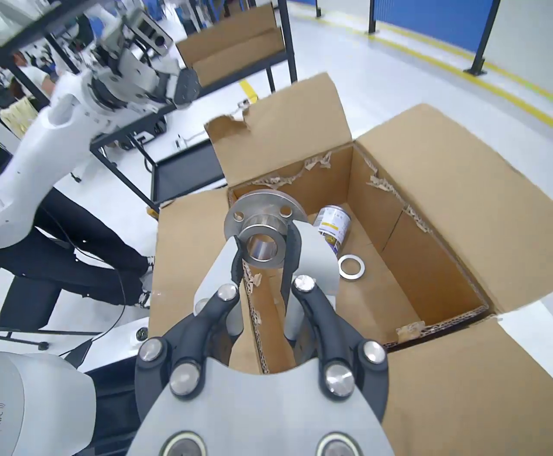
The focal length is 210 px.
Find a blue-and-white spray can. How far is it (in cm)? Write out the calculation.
Pixel: (333, 222)
Opposite edges: (322, 208), (344, 238)
Apparent size = sqrt((344 - 322)**2 + (238 - 208)**2) = 37 px
Real size ~ 7.3 cm
Depth = focal length * real size / apparent size = 210 * 7.3 / 37 = 41.4 cm
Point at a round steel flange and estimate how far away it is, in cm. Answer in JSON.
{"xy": [263, 211], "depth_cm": 13.0}
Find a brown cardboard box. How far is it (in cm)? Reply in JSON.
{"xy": [431, 173], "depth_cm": 26.6}
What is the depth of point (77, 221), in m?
0.744
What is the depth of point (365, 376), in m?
0.063
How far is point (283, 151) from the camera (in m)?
0.355
